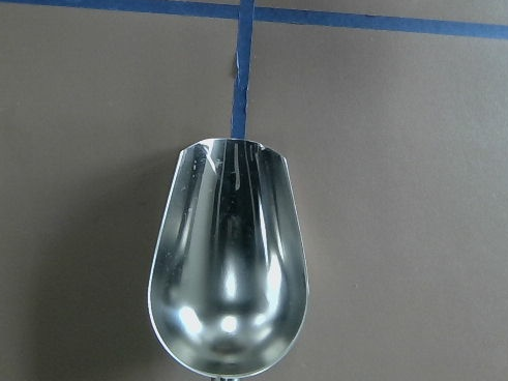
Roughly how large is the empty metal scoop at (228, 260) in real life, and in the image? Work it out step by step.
Actual size ~ 15.1 cm
Endpoints: (228, 139), (228, 378)
Size in the image = 378 - 139 = 239 px
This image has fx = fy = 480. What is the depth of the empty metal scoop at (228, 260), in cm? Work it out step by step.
Distance from the camera = focal length * actual size / size in the image = 480 * 15.1 / 239 = 30.3 cm
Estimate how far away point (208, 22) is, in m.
0.337
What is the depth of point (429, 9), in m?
0.343
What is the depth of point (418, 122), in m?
0.340
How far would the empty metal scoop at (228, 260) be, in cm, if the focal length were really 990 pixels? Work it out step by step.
Distance from the camera = focal length * actual size / size in the image = 990 * 15.1 / 239 = 62.5 cm
